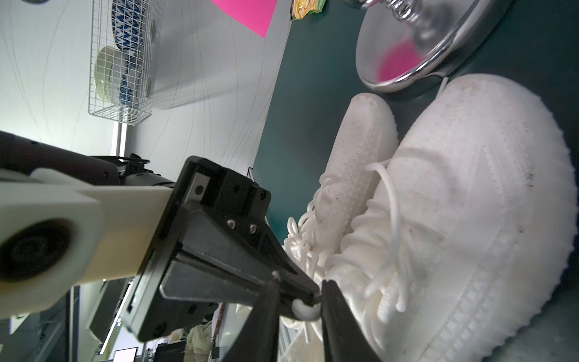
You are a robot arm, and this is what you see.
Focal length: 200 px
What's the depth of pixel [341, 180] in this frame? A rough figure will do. 19 centimeters.
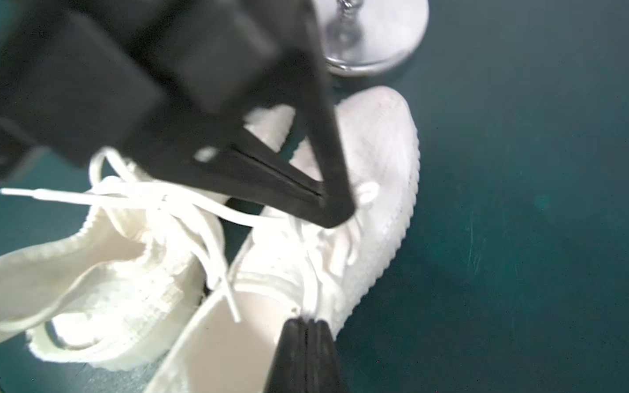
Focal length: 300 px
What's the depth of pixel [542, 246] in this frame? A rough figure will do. 25 centimeters.
